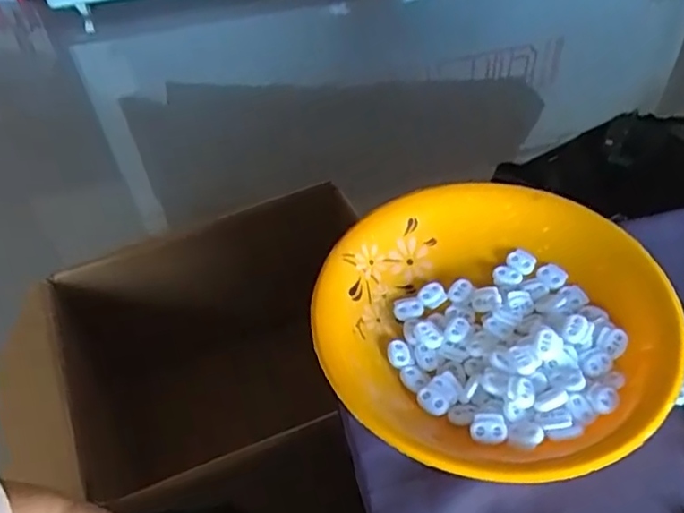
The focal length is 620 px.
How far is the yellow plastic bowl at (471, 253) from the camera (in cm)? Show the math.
Opposite edges: (311, 332), (683, 332)
Physical size ≈ 26.0 cm
Size in the image = 683 − 311 = 372 px
Distance = focal length × physical size / size in the image = 620 × 26.0 / 372 = 43.3 cm
